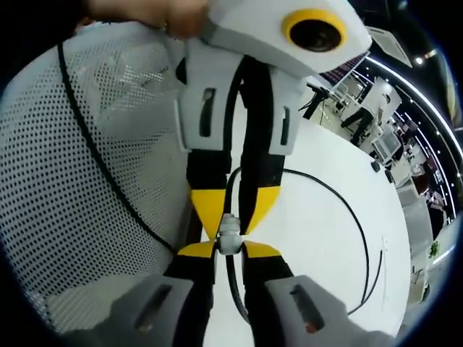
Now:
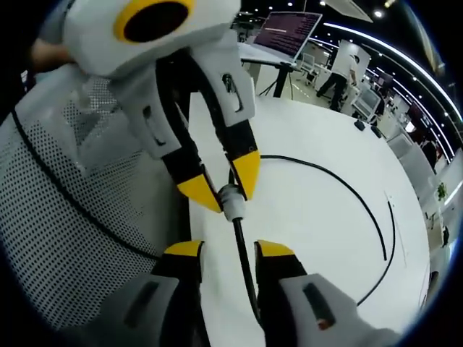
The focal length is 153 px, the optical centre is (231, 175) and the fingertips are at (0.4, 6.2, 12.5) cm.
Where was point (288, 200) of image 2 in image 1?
[299, 216]
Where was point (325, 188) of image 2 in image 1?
[334, 214]
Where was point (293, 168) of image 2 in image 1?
[310, 188]
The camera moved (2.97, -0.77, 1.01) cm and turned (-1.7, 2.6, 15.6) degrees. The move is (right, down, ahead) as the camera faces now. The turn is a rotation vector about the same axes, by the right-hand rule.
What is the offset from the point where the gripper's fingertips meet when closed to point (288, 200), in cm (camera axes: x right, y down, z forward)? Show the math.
Match in image 1: (299, 216)
Lens distortion: too large to triangulate
Depth ~ 24.5 cm
Right of the camera ~ 9.6 cm
Down from the camera ~ 4.3 cm
Offset = (right, down, depth) - fingertips = (9.6, 4.3, 24.5) - (0.4, 6.2, 12.5) = (9.2, -1.9, 12.0) cm
Between the fingers? no
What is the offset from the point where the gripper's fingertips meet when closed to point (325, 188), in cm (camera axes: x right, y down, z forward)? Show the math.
Match in image 1: (334, 214)
Lens distortion: too large to triangulate
Depth ~ 27.5 cm
Right of the camera ~ 19.7 cm
Down from the camera ~ 2.7 cm
Offset = (right, down, depth) - fingertips = (19.7, 2.7, 27.5) - (0.4, 6.2, 12.5) = (19.3, -3.5, 15.0) cm
Between the fingers? no
